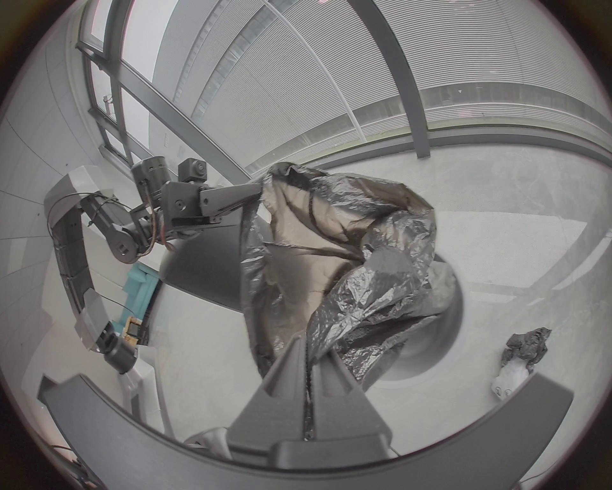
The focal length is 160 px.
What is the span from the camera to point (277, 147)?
1.07 metres

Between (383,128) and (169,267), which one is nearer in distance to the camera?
(169,267)

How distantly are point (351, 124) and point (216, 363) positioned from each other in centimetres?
145.6

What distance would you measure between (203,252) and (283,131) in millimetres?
965

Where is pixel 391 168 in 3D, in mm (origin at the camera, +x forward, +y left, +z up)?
(681, -399, 366)

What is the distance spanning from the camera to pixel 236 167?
141.1 centimetres

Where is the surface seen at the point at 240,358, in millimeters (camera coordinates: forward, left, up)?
(621, 299, -499)

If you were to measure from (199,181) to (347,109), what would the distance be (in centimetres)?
85.1

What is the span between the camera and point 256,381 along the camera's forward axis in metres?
0.52

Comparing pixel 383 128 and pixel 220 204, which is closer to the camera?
pixel 220 204

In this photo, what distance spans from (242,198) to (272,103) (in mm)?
991

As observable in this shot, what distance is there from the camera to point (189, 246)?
1.024 feet

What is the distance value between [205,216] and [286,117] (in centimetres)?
98.7

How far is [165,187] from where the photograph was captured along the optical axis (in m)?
0.13

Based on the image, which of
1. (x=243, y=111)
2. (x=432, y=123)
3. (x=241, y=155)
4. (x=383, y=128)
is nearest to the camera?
(x=432, y=123)

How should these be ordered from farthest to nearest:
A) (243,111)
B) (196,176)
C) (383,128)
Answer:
(243,111) → (383,128) → (196,176)

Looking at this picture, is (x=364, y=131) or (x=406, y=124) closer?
(x=406, y=124)

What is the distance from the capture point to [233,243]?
380 millimetres

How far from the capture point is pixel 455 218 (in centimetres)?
40.8

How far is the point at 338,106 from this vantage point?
0.67 meters

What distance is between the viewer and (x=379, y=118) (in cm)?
65.4

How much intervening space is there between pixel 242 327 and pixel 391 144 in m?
1.16

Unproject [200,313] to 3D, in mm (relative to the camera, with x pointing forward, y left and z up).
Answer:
(1039, 791, -493)
